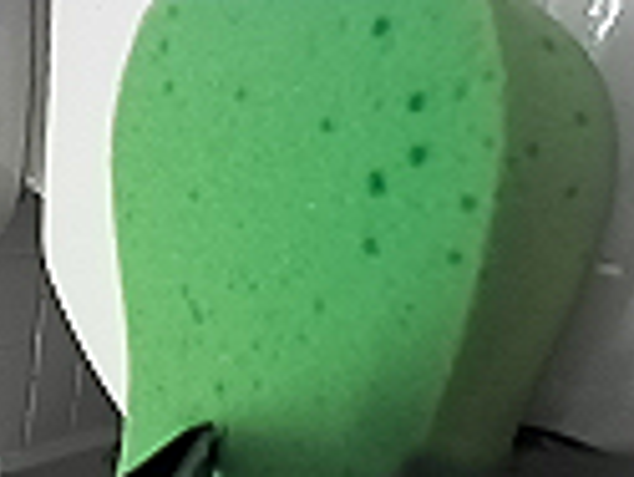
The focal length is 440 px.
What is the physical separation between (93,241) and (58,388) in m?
0.654

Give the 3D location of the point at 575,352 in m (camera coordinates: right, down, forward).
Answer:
(0.051, 0.023, 0.091)

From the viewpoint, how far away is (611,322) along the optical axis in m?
0.087

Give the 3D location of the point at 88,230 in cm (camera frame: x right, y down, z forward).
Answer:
(-13.8, -0.5, 25.7)

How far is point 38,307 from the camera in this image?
66.1cm

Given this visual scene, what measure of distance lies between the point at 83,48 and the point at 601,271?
263mm

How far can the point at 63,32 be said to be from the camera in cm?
25.1

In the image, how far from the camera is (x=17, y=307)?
2.090 feet

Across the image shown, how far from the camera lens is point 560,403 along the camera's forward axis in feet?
0.305

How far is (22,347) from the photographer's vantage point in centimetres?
67.2

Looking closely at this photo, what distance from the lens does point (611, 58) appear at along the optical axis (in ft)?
0.274

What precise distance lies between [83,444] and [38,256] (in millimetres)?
437

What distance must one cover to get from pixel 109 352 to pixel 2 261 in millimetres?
468

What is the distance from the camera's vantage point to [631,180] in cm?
8.3

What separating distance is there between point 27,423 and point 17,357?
156 millimetres

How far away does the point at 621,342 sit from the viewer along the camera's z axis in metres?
0.087

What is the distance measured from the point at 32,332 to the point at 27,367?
2.81 inches

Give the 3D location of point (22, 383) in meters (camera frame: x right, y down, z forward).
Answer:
(-0.491, 0.242, 0.698)
